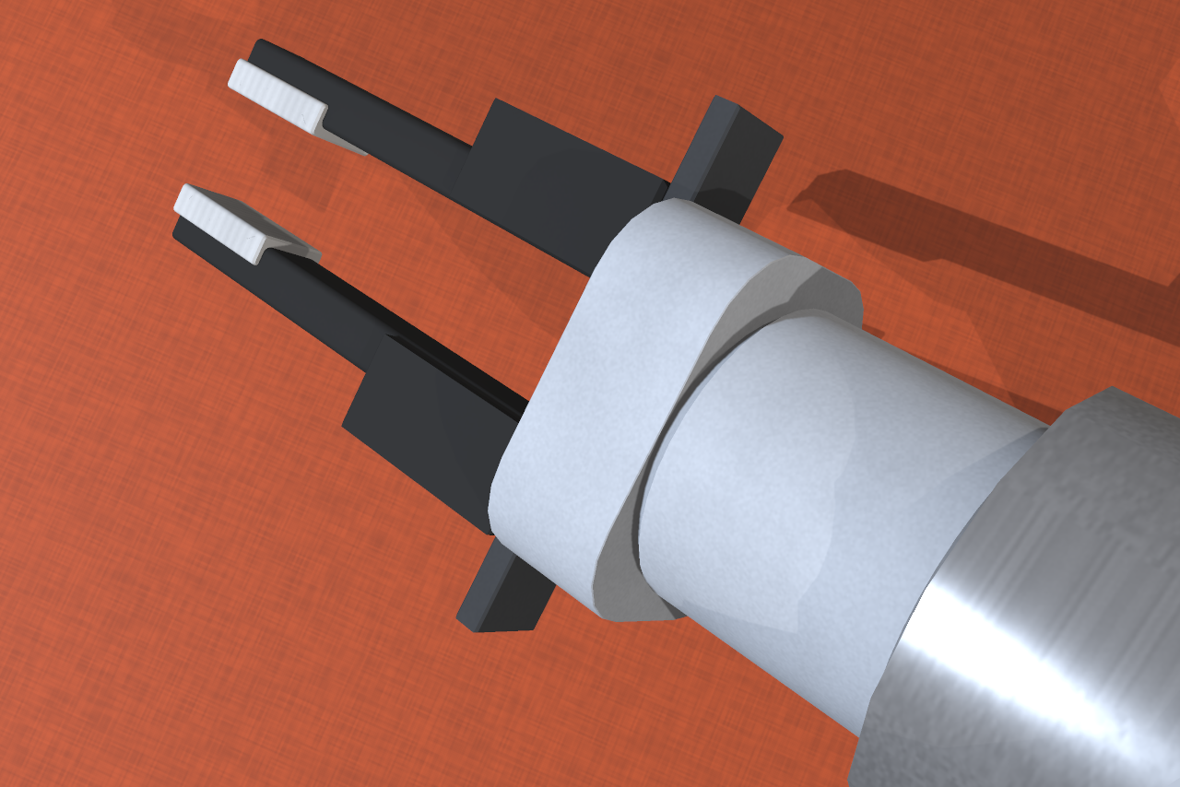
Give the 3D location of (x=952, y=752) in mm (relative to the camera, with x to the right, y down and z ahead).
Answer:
(47, 46, 171)

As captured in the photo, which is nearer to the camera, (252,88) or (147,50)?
(252,88)

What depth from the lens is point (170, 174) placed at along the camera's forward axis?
0.45 meters

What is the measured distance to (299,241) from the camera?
30.4 centimetres

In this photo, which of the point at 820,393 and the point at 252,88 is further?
the point at 252,88

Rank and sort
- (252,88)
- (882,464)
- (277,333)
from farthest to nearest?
(277,333)
(252,88)
(882,464)

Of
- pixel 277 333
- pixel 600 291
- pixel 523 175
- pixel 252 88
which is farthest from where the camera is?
pixel 277 333

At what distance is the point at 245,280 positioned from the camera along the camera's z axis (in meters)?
0.29

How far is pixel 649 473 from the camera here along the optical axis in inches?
8.38

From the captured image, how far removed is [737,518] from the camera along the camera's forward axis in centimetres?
20.0

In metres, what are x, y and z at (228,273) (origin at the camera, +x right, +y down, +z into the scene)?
(-0.082, -0.027, 0.298)

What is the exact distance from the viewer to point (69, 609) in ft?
1.41

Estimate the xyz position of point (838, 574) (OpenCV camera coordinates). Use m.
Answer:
(0.036, 0.026, 0.190)

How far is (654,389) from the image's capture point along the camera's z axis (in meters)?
0.21

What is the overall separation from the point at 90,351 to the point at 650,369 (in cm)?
28.9

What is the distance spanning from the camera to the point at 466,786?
422 mm

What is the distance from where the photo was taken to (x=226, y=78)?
1.497 ft

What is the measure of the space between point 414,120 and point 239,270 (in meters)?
0.06

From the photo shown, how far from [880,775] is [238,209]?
0.652 feet

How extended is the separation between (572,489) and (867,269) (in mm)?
258

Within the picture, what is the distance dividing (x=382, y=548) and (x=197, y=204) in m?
0.16
